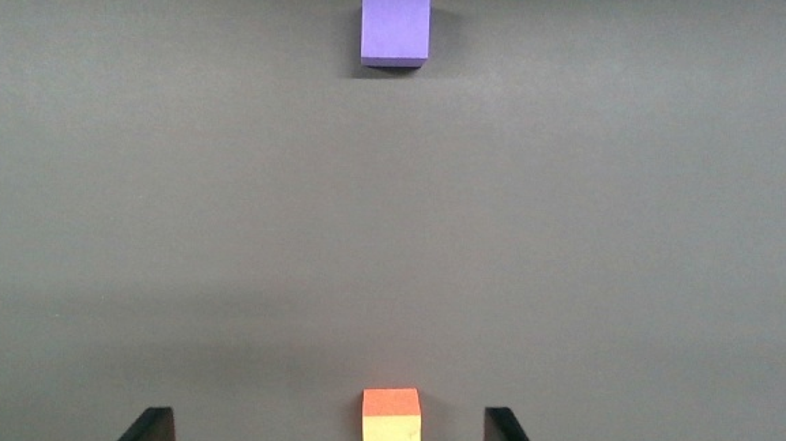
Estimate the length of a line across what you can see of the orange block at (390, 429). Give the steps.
Actual size ≈ 6.0 cm
Opposite edges: (363, 429), (420, 429)
Size in the image = 420 - 363 = 57 px
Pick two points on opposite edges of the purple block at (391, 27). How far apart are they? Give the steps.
Actual size ≈ 5.9 cm
Opposite edges: (363, 27), (428, 27)
Size in the image = 428 - 363 = 65 px
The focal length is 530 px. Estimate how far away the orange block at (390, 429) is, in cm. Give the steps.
Distance = focal length × actual size / size in the image = 530 × 6.0 / 57 = 55.8 cm
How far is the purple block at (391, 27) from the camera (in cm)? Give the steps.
Distance = focal length × actual size / size in the image = 530 × 5.9 / 65 = 48.1 cm
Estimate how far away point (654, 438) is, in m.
0.602
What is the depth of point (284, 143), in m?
0.558
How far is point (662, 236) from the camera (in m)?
0.561
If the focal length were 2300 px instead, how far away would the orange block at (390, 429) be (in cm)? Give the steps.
Distance = focal length × actual size / size in the image = 2300 × 6.0 / 57 = 242.1 cm
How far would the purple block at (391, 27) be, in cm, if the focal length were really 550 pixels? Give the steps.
Distance = focal length × actual size / size in the image = 550 × 5.9 / 65 = 49.9 cm
